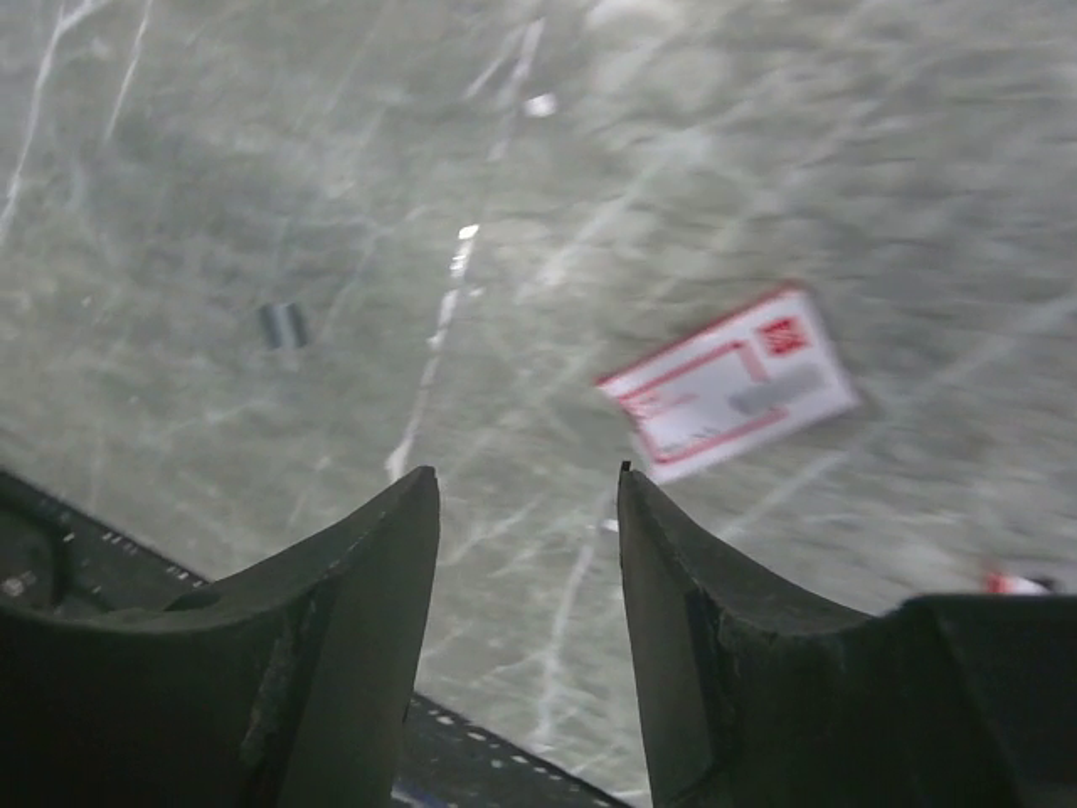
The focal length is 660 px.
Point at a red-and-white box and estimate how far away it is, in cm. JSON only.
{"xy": [761, 374], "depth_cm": 19.3}
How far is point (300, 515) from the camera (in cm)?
28.3
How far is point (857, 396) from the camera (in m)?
0.199
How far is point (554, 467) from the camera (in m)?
0.239
